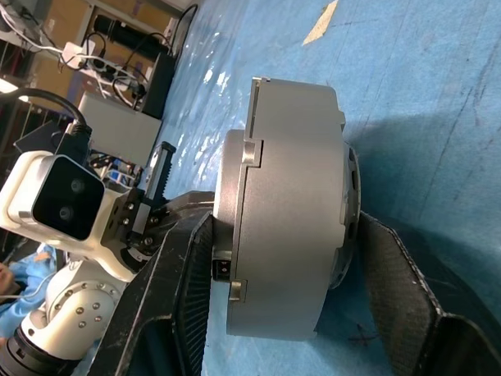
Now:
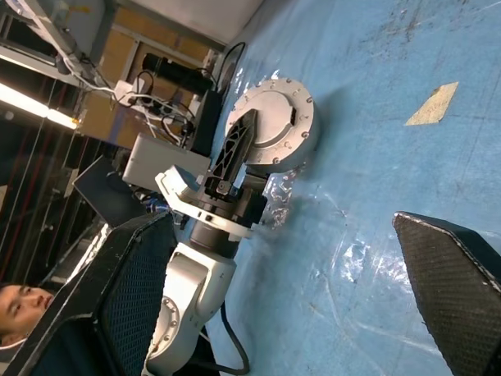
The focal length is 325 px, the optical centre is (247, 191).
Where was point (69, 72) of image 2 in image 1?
[10, 29]
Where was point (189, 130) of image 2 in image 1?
[140, 93]
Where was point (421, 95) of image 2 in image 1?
[314, 16]
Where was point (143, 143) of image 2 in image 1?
[88, 101]
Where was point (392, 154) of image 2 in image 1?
[289, 72]
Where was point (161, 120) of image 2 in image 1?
[113, 84]
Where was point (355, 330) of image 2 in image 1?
hidden
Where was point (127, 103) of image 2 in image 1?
[76, 66]
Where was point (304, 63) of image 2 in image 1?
[240, 13]
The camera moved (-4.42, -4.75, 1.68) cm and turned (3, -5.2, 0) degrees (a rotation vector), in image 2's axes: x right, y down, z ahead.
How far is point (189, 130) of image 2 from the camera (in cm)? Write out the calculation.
Same point in image 1: (140, 93)
Lens distortion: small
Corrected for the turn = (140, 93) rotated by (-3, 5.2, 0) degrees = (173, 113)
Shift in y = 113 - 130 = -17 px
Pixels from centre = 113 - 191 = -78 px
Depth = (focal length · move down - pixels from centre · move ahead) / shift = (325 · (-4.75) - (-78) · 1.68) / (-17) = (-1543.75 - (-131.04)) / (-17) = -1412.71 / (-17) = 83.1 cm
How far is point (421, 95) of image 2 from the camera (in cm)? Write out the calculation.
Same point in image 1: (314, 16)
Lens distortion: small
Corrected for the turn = (314, 16) rotated by (-3, 5.2, 0) degrees = (343, 34)
Shift in x = 343 - 421 = -78 px
Pixels from centre = 343 - 247 = 96 px
Depth = (focal length · move right - pixels from centre · move ahead) / shift = (325 · (-4.42) - 96 · 1.68) / (-78) = (-1436.5 - 161.28) / (-78) = -1597.78 / (-78) = 20.5 cm
